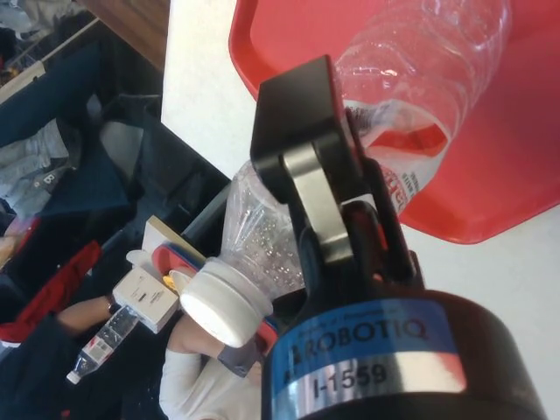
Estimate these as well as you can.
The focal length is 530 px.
1. How big is the depth gap between the spot at pixel (145, 65) and the spot at pixel (42, 32)?
0.28 m.
2. Could you estimate how much farther the spot at pixel (119, 101) is from the camera than the spot at pixel (519, 85)?
2.00 m.
3. More than 5 m between the camera and the spot at pixel (90, 224)? Yes or no?
No.
4. Estimate the camera's range to the spot at pixel (99, 162).
1.93 m.
5. Compute the norm of the vector from the spot at pixel (99, 162) to the spot at pixel (519, 85).
1.80 m.
6. Camera-to-spot at pixel (110, 76) range?
2.15 m.
